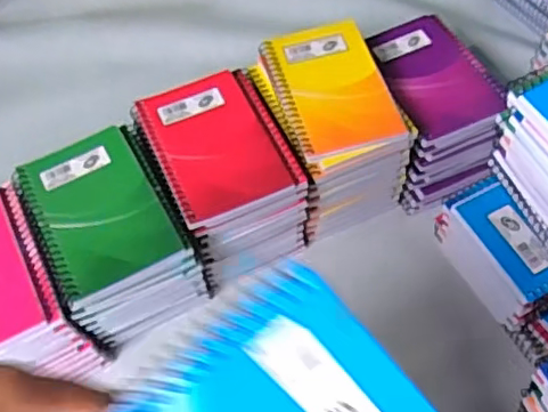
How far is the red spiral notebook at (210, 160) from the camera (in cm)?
49.3
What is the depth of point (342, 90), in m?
0.513
